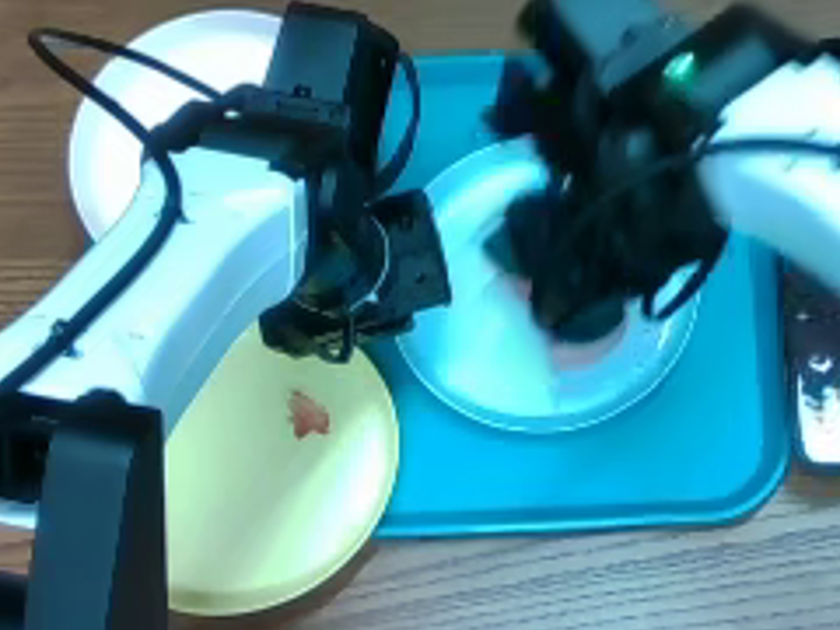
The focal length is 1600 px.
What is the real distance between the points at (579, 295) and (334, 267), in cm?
12.0
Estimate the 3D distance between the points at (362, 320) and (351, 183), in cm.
15.5
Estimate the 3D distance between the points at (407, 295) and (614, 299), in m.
0.113
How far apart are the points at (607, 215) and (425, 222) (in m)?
0.121
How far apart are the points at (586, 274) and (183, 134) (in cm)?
22.2
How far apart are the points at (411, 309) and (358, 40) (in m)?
0.152
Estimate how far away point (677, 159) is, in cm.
65.7
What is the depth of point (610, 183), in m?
0.755
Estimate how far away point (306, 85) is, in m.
0.727
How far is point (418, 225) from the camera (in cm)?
83.4
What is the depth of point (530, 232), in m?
0.782
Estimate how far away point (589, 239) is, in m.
0.776
